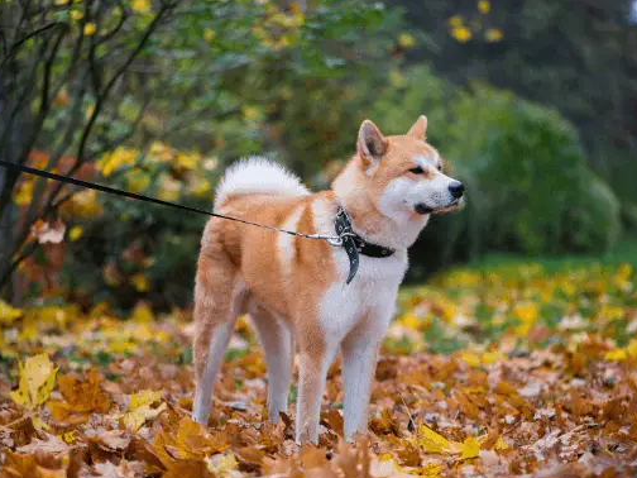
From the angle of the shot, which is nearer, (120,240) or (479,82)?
(120,240)

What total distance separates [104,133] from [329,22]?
187cm

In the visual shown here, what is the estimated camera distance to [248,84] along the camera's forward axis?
1272 centimetres

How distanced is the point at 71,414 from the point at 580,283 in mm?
7821

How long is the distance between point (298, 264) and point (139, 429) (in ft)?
3.38

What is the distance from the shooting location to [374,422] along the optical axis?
400cm

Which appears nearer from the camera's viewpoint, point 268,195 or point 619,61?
point 268,195

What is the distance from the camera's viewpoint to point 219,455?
9.88 ft

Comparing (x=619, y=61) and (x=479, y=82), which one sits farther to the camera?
(x=619, y=61)

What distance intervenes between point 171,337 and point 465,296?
4.59 metres

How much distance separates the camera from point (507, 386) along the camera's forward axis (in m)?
4.68

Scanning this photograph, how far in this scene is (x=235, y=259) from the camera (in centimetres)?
416

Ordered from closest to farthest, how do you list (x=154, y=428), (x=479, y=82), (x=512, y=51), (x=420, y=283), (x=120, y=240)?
(x=154, y=428)
(x=120, y=240)
(x=420, y=283)
(x=479, y=82)
(x=512, y=51)

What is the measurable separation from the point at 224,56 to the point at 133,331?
9.19 feet

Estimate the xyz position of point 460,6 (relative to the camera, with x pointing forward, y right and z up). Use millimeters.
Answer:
(23247, 3995, 6518)

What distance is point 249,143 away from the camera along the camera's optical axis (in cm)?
809

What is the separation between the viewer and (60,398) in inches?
177

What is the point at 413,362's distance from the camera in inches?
238

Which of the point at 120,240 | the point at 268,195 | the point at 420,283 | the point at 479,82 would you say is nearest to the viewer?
the point at 268,195

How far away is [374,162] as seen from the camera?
369cm

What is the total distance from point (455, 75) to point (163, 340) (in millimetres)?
21447

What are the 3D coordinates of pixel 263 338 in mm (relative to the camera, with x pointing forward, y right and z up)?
(4370, -290, -523)

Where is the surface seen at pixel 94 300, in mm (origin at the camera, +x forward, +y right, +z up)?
(9666, -2628, -718)
